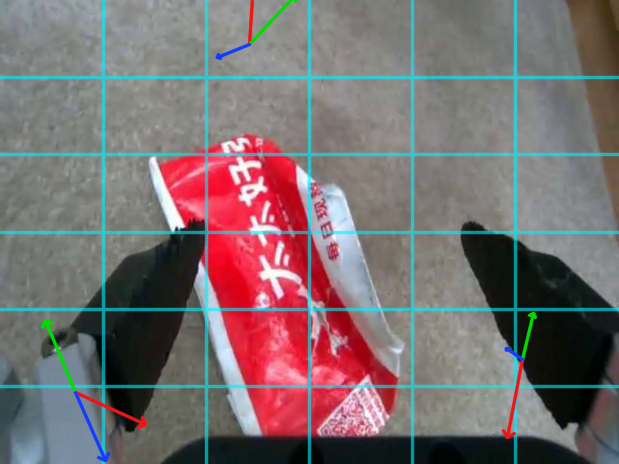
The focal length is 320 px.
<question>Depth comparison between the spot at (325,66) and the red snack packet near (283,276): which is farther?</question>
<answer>spot at (325,66)</answer>
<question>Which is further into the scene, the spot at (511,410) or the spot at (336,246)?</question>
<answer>spot at (511,410)</answer>
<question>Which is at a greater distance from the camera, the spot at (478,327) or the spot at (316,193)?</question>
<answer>spot at (478,327)</answer>
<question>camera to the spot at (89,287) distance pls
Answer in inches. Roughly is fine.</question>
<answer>6</answer>
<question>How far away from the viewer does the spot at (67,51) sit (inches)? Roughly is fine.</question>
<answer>7</answer>
